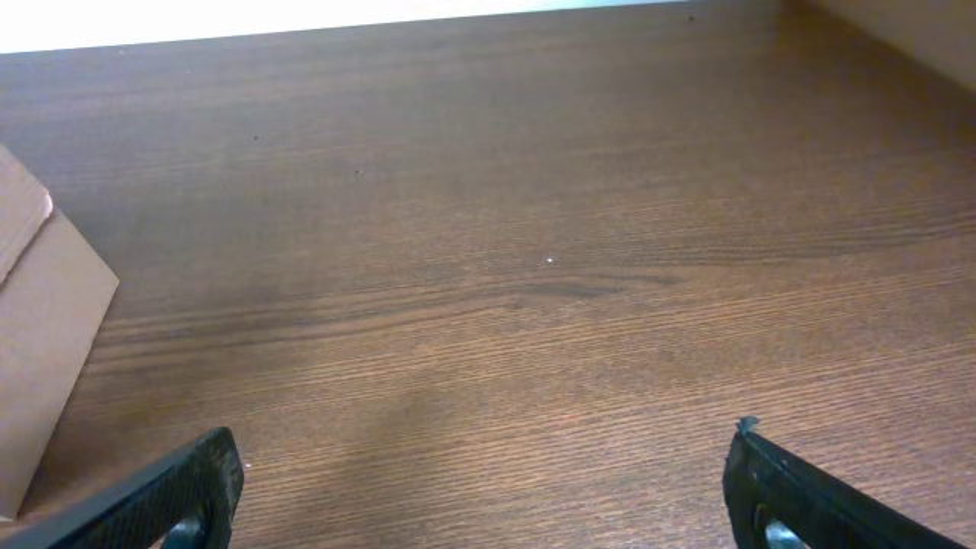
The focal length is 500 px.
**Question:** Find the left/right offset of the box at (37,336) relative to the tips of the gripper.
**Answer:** 207 mm left.

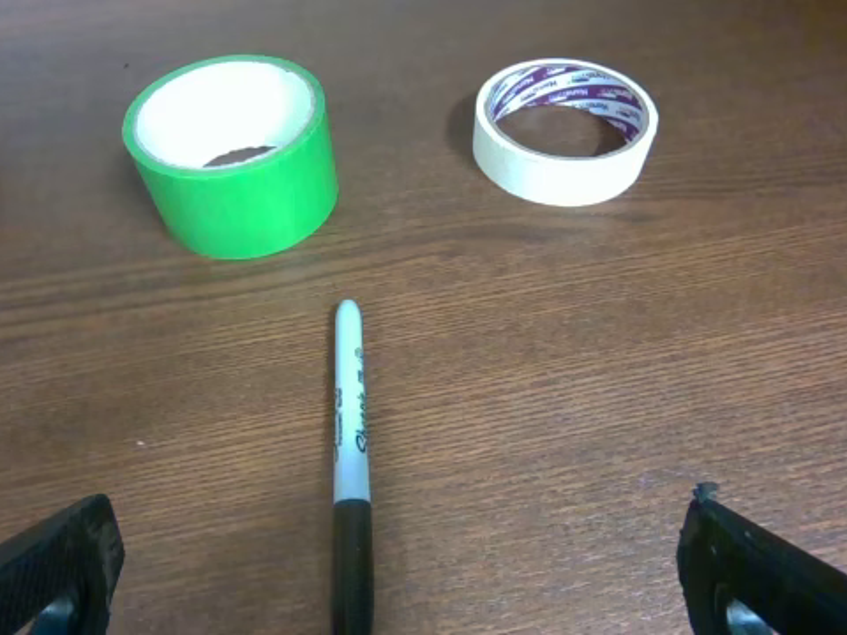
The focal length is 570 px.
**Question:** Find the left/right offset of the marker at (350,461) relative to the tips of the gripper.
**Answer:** 18 mm left.

